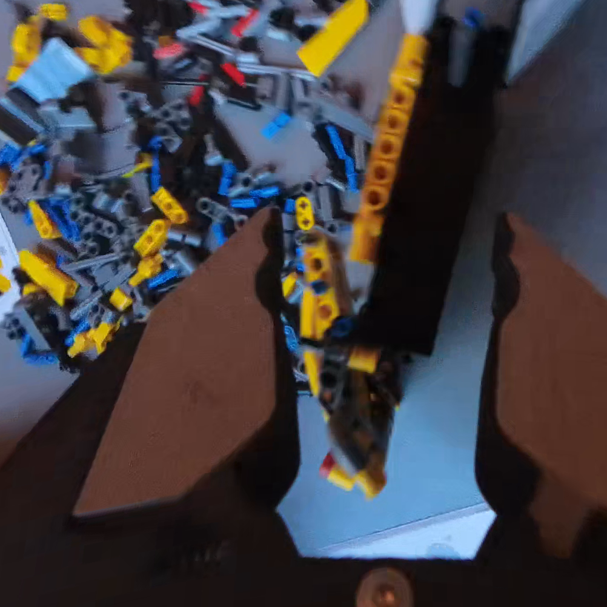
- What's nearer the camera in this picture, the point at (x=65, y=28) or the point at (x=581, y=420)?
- The point at (x=581, y=420)
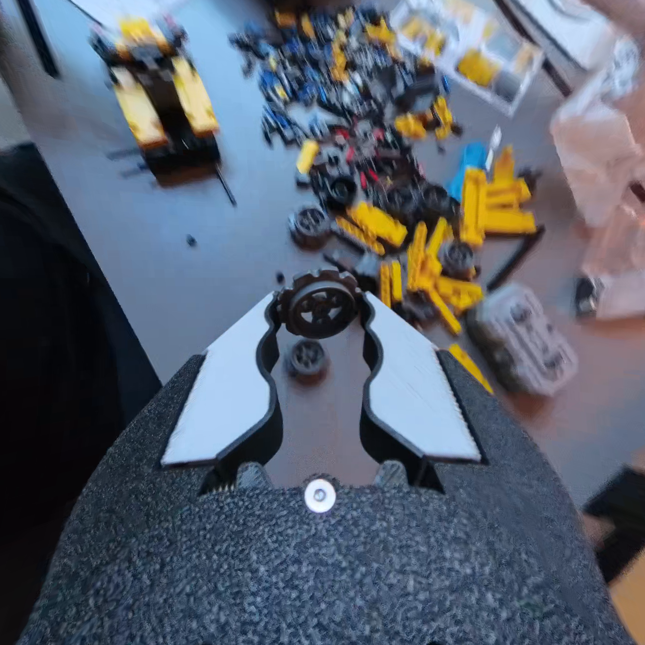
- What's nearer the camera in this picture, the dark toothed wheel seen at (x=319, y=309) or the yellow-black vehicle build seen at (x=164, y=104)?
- The dark toothed wheel
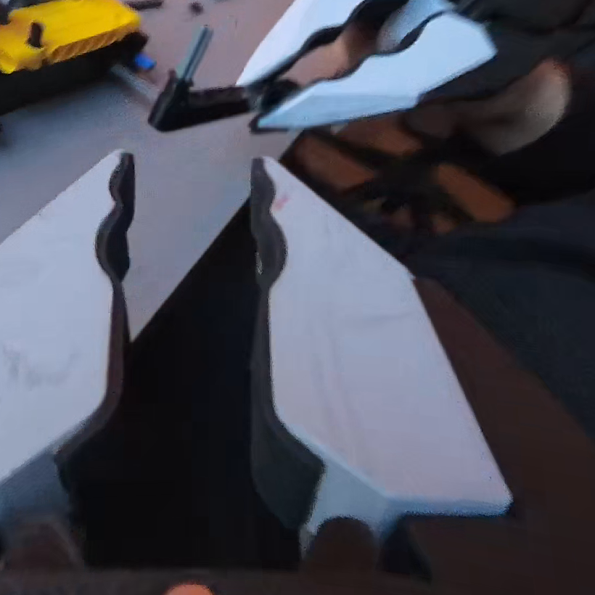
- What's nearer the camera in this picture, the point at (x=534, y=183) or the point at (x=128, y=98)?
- The point at (x=128, y=98)
